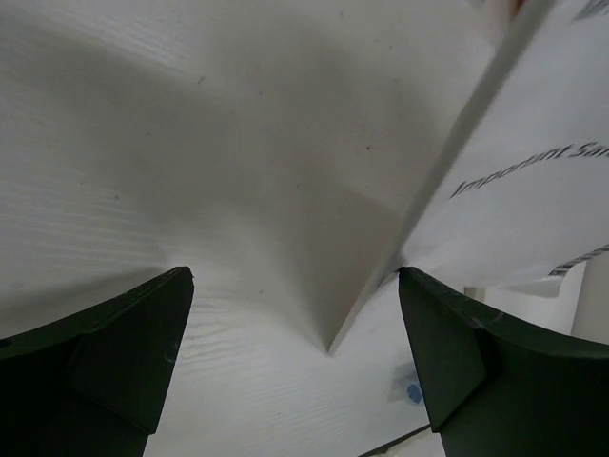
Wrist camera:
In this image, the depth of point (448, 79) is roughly 10.7 in.
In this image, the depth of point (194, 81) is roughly 5.9 in.
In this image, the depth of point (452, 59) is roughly 10.6 in.
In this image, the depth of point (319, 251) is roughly 8.3 in.
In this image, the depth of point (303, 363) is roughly 8.6 in.
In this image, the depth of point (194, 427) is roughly 7.0 in.
